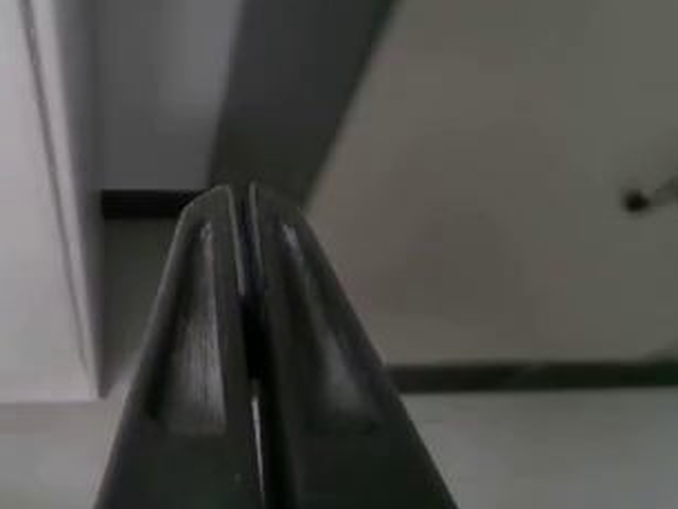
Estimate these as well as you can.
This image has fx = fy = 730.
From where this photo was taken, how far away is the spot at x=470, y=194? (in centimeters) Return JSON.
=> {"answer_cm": 64.9}
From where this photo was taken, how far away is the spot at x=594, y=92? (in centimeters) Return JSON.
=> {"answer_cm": 55.3}
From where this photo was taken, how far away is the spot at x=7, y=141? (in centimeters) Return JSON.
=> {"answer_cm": 47.3}
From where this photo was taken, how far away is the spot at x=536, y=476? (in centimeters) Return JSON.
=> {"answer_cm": 121.1}
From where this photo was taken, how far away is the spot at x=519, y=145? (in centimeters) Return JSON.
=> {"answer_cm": 59.4}
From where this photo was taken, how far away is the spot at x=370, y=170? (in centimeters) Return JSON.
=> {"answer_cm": 58.6}
